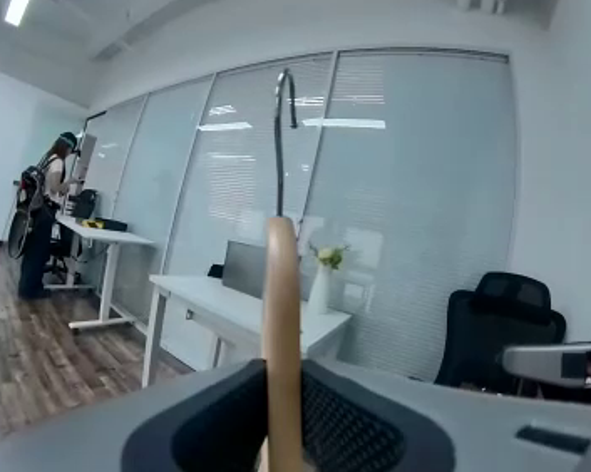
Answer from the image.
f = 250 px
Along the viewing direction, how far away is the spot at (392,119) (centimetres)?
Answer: 135.6 centimetres
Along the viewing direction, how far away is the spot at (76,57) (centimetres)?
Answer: 288.5 centimetres
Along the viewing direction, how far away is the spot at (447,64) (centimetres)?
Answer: 125.3 centimetres
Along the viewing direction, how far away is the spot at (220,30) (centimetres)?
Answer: 214.3 centimetres
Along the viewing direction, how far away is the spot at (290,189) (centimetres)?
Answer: 154.7 centimetres
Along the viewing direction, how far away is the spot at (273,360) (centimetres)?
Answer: 9.8 centimetres
